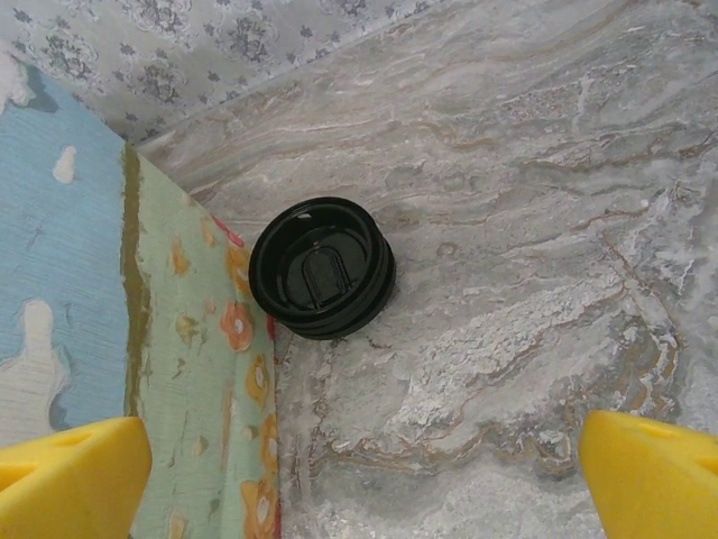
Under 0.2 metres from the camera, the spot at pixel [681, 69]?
No.
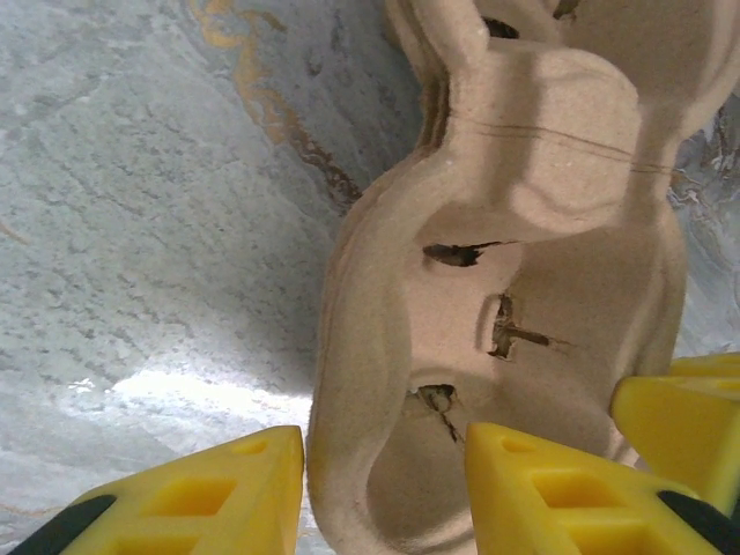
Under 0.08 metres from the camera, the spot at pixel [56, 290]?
No.
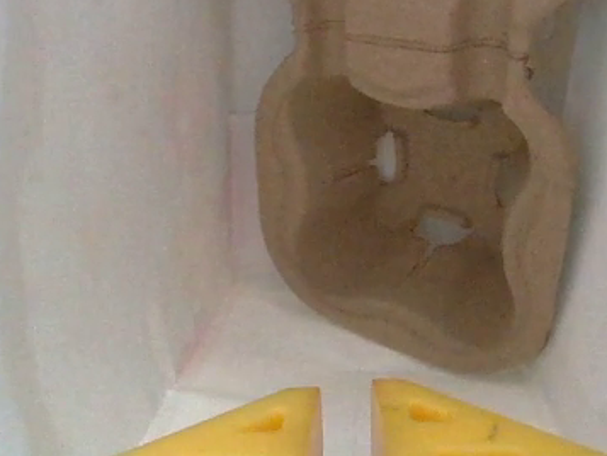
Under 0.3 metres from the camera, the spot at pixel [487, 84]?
Yes.
